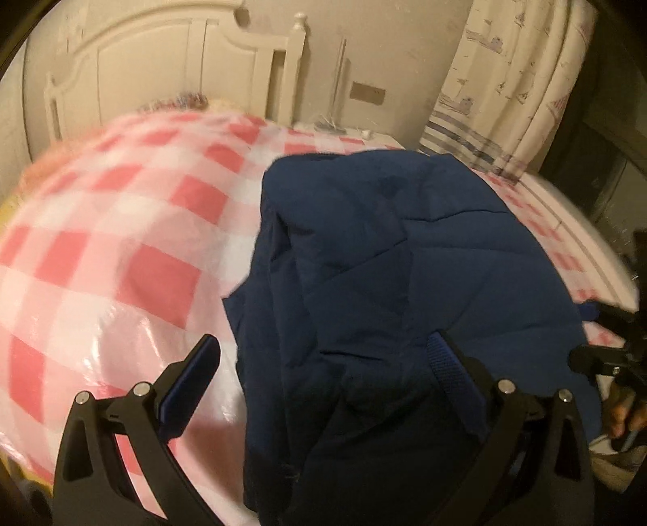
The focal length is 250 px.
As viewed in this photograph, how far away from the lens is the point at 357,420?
0.272ft

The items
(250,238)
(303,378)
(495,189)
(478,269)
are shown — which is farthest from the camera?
(495,189)

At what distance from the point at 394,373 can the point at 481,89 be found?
115.1cm

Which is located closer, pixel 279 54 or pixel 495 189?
pixel 495 189

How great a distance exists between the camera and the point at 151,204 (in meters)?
0.183

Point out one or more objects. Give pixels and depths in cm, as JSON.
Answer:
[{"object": "red-and-white checked cover", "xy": [121, 251], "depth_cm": 14.3}, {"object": "navy quilted puffer jacket", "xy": [388, 263], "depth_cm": 12.0}]

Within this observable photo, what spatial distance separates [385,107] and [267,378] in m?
1.311

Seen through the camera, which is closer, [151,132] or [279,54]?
[151,132]

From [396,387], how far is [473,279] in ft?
0.230

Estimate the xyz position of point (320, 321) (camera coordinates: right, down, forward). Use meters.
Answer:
(-0.001, 0.024, 0.104)

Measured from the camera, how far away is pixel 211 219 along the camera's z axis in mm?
220

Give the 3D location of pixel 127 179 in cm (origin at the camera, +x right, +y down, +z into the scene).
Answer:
(-20.6, -9.1, 19.1)

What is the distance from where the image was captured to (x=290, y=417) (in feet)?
0.266

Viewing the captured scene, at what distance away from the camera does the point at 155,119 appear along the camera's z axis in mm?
304

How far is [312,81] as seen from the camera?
3.014 ft

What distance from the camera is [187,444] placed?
97mm

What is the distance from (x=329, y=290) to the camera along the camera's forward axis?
11.1 centimetres

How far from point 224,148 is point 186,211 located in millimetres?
158
